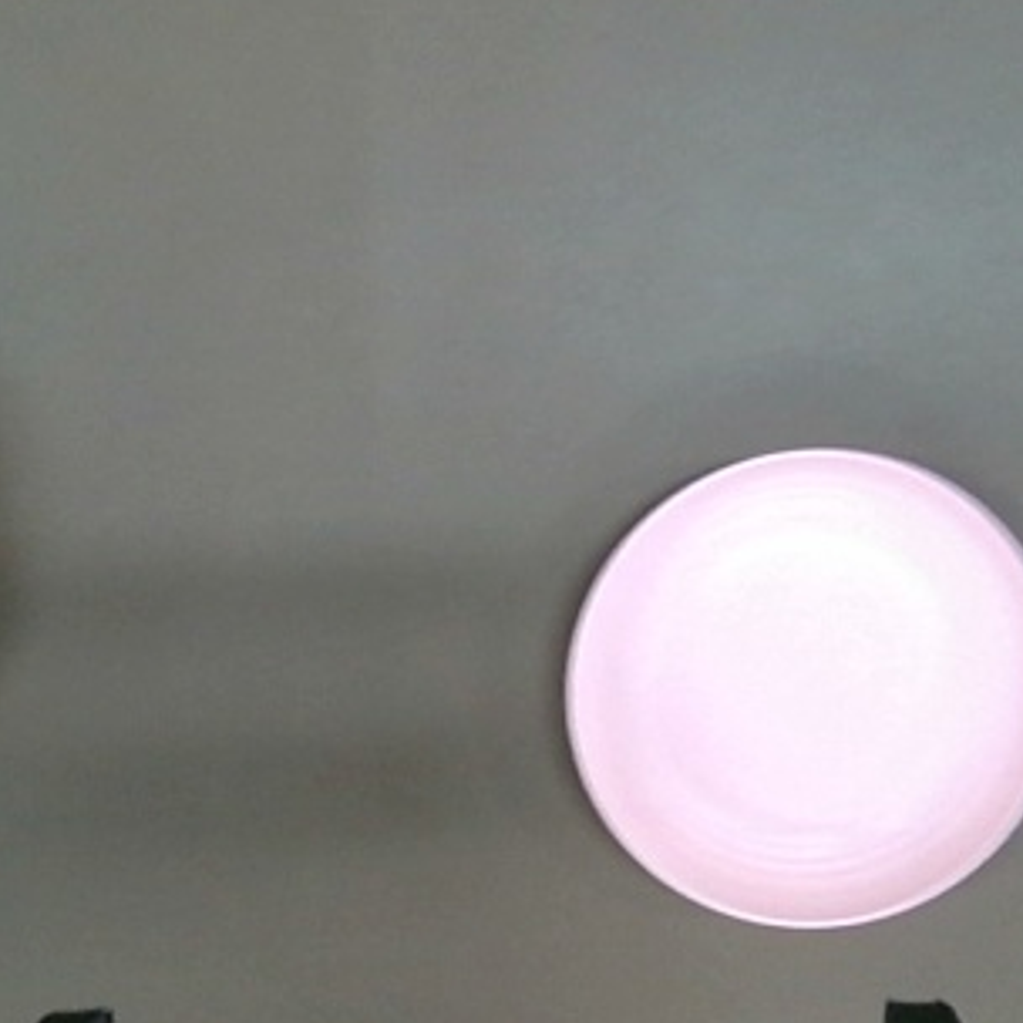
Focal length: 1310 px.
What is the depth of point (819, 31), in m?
0.512
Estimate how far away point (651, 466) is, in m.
0.535
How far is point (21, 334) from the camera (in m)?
0.531
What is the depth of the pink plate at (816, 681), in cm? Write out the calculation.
Actual span ≈ 19.5 cm
Opposite edges: (814, 452), (814, 927)
Apparent span = 927 - 452 = 475 px
Distance = focal length * actual span / apparent span = 1310 * 19.5 / 475 = 53.8 cm
